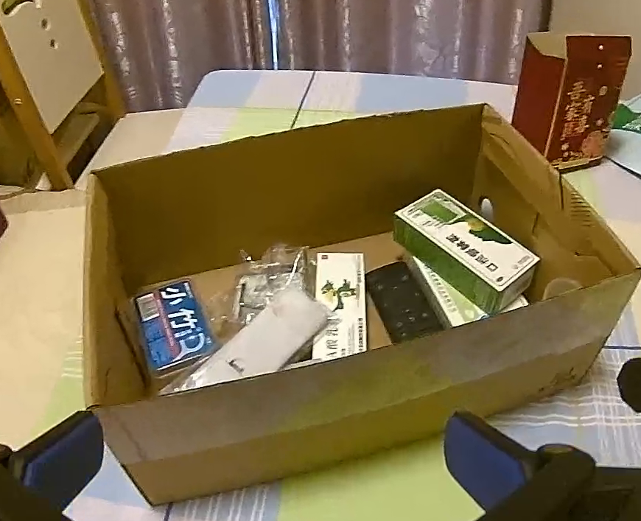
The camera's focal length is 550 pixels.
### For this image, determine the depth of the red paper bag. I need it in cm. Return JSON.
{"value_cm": 51.9}

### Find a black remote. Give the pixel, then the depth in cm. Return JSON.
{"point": [403, 301], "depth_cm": 44.6}

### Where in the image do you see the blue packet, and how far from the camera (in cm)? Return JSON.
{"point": [171, 330], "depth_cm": 40.1}

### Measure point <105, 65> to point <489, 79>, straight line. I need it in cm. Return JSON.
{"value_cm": 112.7}

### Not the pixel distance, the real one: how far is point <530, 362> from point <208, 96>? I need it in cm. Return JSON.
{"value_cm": 56.7}

